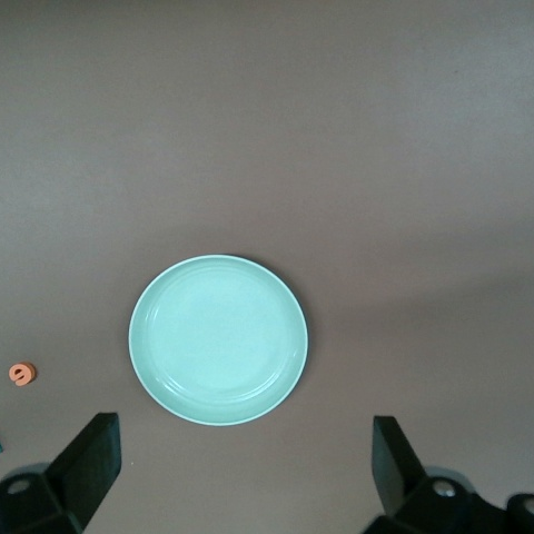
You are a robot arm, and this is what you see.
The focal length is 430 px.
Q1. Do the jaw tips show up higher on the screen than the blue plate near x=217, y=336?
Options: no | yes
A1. no

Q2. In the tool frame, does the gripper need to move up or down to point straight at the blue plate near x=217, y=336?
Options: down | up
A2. down

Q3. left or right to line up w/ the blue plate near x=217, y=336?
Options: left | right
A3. left

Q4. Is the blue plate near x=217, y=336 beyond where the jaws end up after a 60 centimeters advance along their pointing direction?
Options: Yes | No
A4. No

